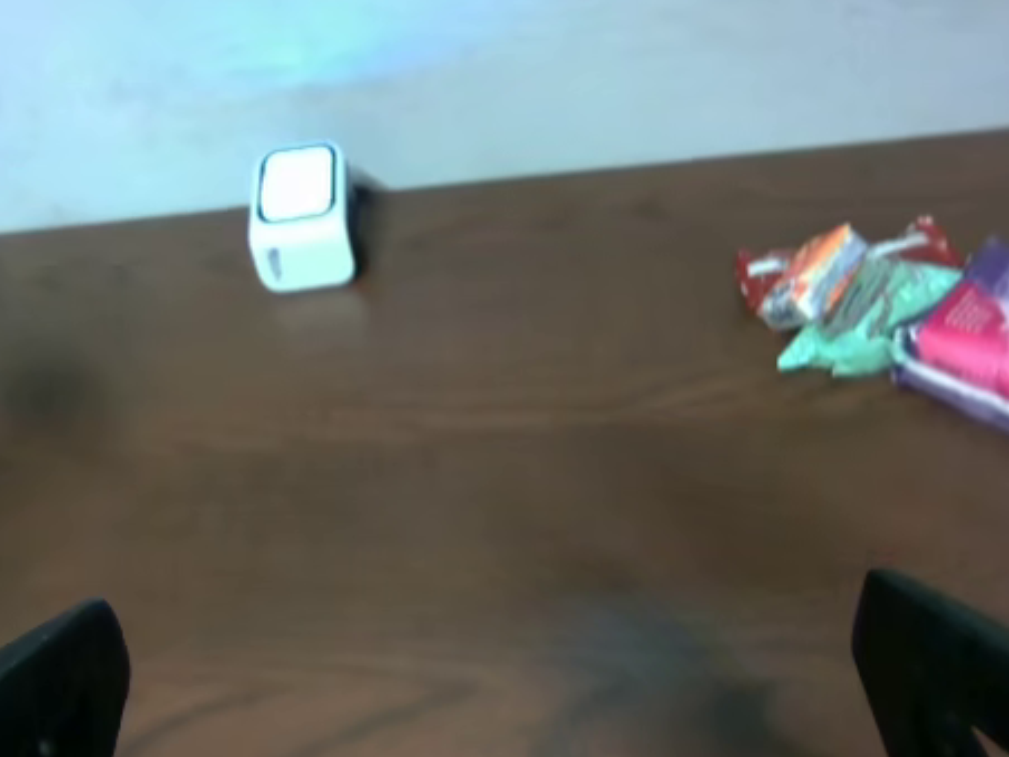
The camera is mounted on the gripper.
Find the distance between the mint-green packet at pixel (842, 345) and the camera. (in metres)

I'd estimate 0.484 m.

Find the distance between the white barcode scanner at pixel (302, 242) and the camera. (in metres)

I'd estimate 0.623 m.

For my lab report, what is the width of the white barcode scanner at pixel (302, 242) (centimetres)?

About 9.0 cm across.

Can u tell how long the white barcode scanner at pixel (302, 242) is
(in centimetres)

That's around 13.5 cm.

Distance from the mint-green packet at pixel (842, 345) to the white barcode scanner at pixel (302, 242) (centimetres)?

About 42.9 cm, straight-line.

